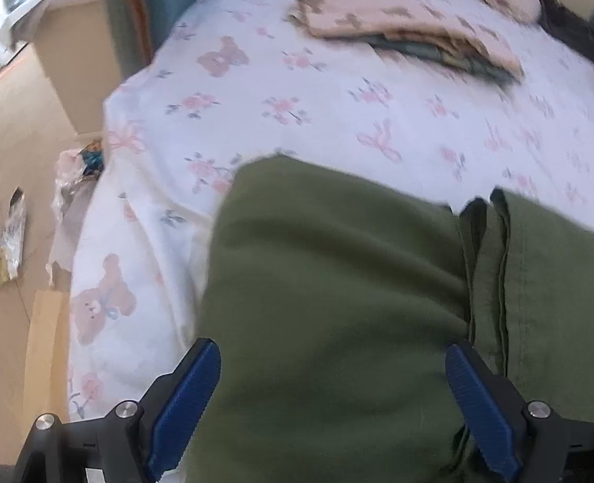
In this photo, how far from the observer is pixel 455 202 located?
28.1 centimetres

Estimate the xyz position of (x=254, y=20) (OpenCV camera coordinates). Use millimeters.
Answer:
(-68, -310, 374)

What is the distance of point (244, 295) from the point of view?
0.557 ft

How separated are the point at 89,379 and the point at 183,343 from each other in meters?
0.08

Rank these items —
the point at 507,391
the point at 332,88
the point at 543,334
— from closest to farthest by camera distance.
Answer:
the point at 507,391, the point at 543,334, the point at 332,88

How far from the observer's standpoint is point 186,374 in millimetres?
87

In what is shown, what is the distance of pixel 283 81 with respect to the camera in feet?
1.10

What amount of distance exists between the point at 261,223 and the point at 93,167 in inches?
25.16

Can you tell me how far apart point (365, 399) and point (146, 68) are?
400 mm

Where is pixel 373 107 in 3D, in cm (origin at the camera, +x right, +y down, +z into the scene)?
(8.2, -15.0, 33.1)

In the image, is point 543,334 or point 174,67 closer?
point 543,334

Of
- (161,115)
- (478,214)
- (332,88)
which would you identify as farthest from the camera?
(332,88)

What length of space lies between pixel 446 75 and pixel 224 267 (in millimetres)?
407

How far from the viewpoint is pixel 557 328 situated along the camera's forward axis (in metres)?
0.15

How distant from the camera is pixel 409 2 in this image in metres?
0.36

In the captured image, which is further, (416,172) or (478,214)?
(416,172)

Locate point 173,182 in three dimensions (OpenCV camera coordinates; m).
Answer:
(-0.103, -0.049, 0.251)

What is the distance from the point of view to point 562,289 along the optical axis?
0.16 meters

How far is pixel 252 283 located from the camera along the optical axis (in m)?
0.17

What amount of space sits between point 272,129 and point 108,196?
16.5 cm

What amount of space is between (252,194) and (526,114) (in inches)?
17.12

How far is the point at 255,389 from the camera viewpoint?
0.478 ft

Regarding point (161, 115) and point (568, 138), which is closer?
point (161, 115)
